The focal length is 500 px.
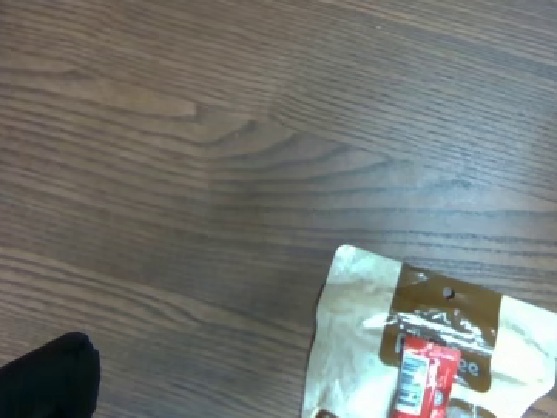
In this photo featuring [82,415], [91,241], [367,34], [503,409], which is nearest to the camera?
[82,415]

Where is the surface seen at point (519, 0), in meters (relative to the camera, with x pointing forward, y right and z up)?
(0.310, 0.161, 0.140)

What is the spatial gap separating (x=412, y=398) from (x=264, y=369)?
0.322ft

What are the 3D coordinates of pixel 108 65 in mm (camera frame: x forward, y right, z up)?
(347, -110, 95)

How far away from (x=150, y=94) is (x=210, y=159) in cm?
5.9

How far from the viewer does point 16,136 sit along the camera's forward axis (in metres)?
0.35

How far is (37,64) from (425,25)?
0.26 meters

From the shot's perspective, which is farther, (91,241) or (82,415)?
(91,241)

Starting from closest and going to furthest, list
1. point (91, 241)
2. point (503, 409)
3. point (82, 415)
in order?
point (82, 415), point (503, 409), point (91, 241)

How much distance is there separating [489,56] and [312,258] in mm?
179

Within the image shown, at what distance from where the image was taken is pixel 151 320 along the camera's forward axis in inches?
13.52

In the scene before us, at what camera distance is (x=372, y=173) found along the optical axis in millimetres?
323

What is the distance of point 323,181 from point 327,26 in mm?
103

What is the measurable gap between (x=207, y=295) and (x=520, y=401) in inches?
8.26

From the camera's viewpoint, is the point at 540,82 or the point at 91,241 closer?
the point at 540,82

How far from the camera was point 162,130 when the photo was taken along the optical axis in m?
0.34

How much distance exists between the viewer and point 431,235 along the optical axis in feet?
1.04

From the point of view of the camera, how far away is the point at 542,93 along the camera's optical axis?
1.010 feet

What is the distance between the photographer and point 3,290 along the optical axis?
0.36m

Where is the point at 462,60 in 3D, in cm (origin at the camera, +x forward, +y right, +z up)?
(31.5, 12.2, 9.9)

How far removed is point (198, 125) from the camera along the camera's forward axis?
0.34m

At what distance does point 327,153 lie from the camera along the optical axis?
32.7 centimetres
